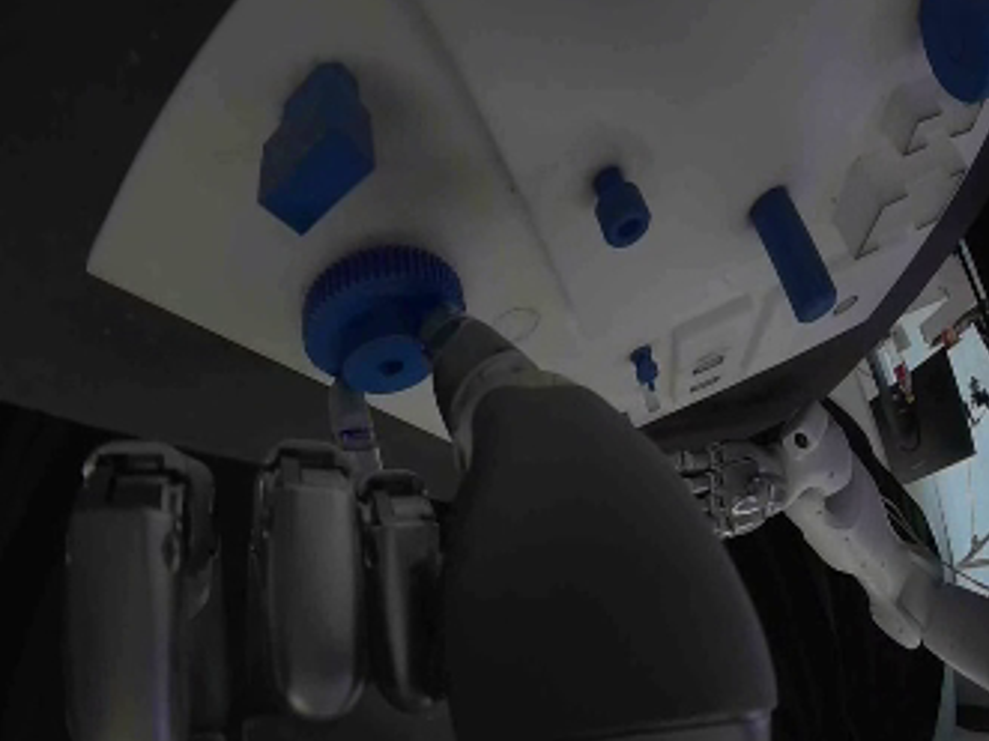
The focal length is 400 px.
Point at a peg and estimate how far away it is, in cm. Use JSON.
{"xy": [617, 204], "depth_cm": 9.1}
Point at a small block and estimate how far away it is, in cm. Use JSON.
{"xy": [312, 144], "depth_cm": 6.4}
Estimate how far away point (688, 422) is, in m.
0.41
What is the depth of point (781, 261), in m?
0.10
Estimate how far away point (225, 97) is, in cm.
7.1
